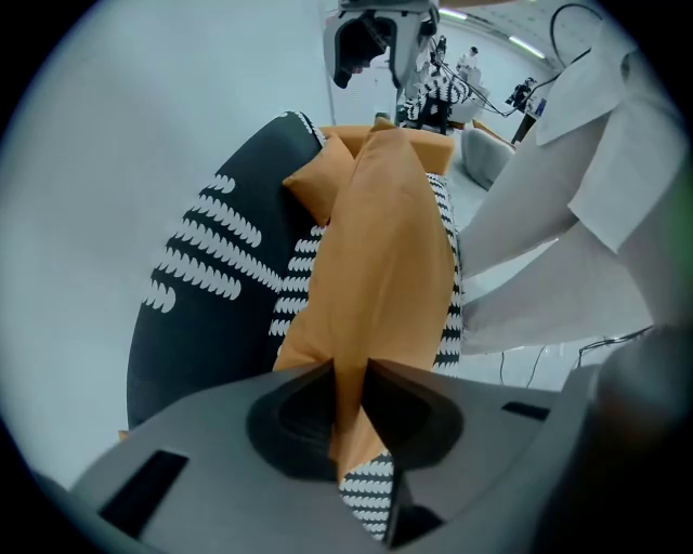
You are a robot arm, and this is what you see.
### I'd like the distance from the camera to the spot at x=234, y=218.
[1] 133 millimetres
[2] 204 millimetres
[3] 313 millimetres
3

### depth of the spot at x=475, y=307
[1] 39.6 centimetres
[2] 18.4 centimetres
1

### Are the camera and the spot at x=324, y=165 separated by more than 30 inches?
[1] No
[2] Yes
1

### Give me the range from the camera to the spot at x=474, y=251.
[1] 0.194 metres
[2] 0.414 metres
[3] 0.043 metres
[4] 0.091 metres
2

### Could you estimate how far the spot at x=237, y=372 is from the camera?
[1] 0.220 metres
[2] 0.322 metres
2

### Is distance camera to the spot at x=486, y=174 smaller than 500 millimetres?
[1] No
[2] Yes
1

